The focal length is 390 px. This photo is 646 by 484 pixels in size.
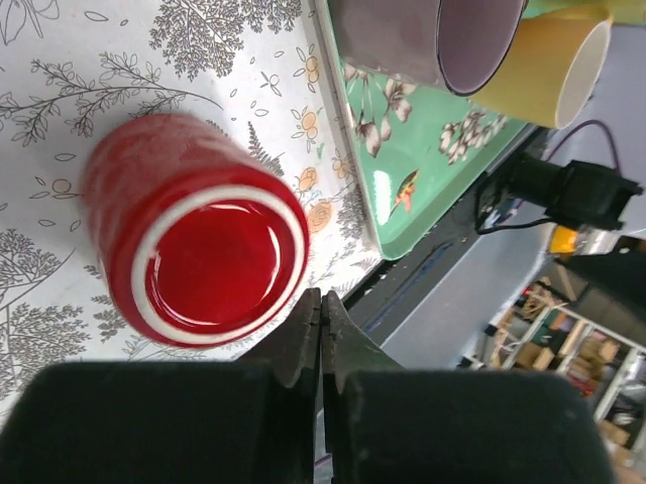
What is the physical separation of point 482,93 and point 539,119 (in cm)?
5.4

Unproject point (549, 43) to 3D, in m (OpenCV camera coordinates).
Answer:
(0.169, -0.152, 0.292)

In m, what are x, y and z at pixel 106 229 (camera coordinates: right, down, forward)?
(-0.077, -0.006, 0.139)

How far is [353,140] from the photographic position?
297 mm

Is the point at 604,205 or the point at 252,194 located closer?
the point at 252,194

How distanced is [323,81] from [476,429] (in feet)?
0.882

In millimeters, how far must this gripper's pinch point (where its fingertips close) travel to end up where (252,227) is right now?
37

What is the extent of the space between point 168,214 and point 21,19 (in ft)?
0.335

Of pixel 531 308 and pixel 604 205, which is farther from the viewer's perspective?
pixel 531 308

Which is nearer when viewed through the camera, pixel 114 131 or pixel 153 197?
pixel 153 197

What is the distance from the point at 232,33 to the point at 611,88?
30.40 inches

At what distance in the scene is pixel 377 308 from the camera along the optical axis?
471 mm

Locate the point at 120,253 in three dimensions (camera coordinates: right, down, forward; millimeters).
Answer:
(-67, 3, 129)

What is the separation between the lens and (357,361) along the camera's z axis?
0.079m

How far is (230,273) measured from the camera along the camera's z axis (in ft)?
0.514

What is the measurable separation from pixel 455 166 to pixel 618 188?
212mm

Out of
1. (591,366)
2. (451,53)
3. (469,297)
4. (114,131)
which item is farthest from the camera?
(591,366)

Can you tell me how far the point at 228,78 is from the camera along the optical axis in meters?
0.219

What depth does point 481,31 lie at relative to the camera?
24.3 cm

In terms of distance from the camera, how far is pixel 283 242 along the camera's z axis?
0.548 ft

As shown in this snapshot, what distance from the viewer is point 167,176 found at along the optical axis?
13.5 centimetres

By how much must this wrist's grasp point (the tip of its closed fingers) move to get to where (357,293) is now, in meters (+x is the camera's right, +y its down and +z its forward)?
(0.038, 0.034, 0.283)

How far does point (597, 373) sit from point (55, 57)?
4.123 meters

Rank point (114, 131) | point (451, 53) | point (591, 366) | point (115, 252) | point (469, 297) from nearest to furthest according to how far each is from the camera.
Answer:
1. point (115, 252)
2. point (114, 131)
3. point (451, 53)
4. point (469, 297)
5. point (591, 366)

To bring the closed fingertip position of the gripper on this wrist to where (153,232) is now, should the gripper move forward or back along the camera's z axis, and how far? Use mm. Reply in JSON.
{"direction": "back", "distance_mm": 19}

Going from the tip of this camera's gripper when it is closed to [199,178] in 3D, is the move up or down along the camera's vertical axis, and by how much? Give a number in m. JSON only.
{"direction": "up", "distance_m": 0.042}

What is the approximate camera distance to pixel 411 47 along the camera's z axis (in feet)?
0.660
